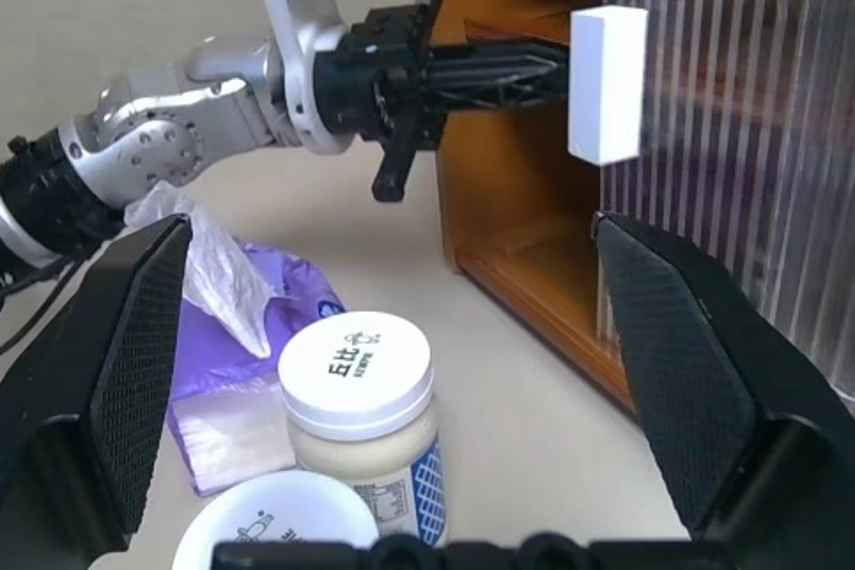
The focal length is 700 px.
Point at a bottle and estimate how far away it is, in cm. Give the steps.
Pixel: (354, 370)
Opposite edges: (290, 438), (438, 423)
Size in the image = sqrt((438 - 290)**2 + (438 - 423)**2) = 149 px
Actual size ~ 5.4 cm
Depth = focal length * actual size / size in the image = 700 * 5.4 / 149 = 25.4 cm
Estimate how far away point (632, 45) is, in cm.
23.6
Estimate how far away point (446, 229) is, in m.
0.448
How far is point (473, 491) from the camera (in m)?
0.296
